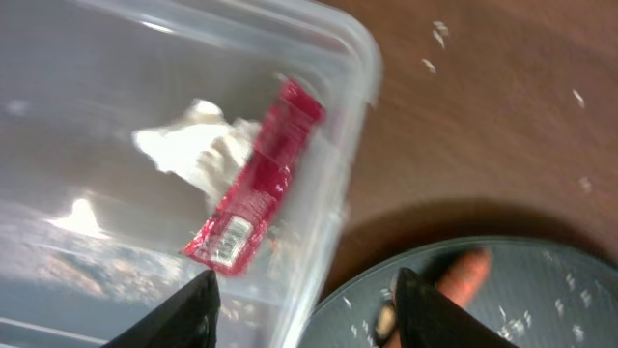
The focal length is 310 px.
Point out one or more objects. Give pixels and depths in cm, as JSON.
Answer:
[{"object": "crumpled white tissue", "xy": [198, 150], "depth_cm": 21.5}, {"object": "red wrapper", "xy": [258, 188], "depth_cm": 21.2}]

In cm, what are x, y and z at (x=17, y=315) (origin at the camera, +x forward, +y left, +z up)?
(25.5, 23.9, -11.5)

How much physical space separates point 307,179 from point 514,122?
163 mm

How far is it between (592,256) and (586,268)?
0.043 feet

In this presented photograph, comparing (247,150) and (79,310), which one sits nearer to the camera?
(247,150)

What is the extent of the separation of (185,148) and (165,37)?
0.255 ft

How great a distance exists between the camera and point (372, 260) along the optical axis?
0.253m

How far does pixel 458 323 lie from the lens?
0.062m

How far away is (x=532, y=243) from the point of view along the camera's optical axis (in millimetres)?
244

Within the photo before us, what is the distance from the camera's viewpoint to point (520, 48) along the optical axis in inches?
8.90

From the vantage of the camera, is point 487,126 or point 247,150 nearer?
point 247,150

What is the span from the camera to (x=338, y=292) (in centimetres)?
25.2

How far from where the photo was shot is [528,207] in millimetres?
248

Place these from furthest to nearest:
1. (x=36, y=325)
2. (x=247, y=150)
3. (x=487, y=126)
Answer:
(x=36, y=325)
(x=487, y=126)
(x=247, y=150)

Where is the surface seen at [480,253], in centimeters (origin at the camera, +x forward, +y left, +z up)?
(23.6, -12.9, -6.0)

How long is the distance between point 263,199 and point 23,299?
0.722 ft

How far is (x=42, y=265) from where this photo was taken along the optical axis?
247 millimetres

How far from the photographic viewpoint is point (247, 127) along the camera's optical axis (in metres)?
0.222
